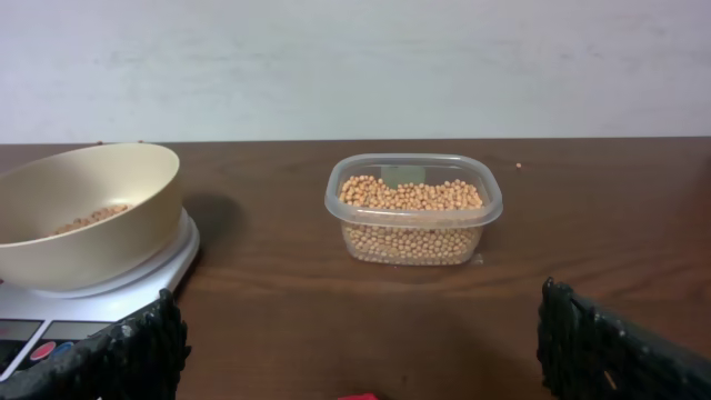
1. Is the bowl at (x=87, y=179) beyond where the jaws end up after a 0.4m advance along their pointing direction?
No.
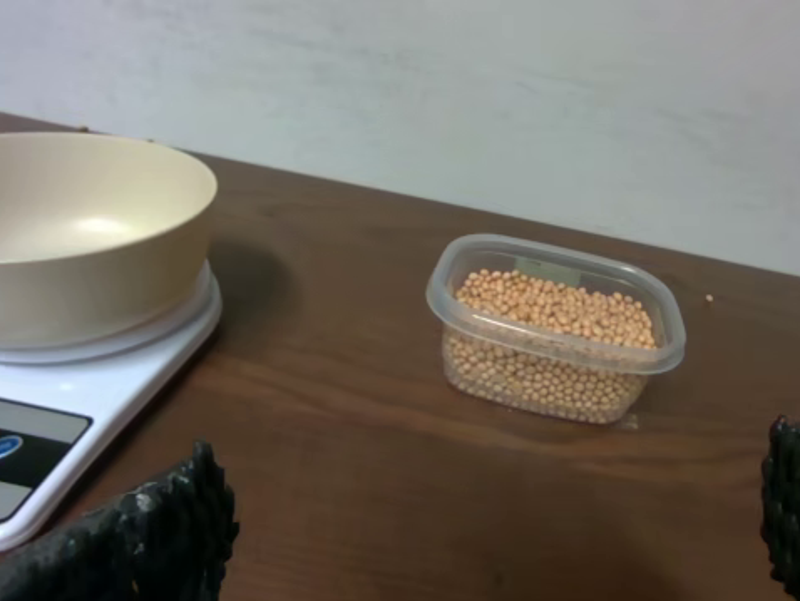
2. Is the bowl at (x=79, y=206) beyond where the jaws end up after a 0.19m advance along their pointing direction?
Yes.
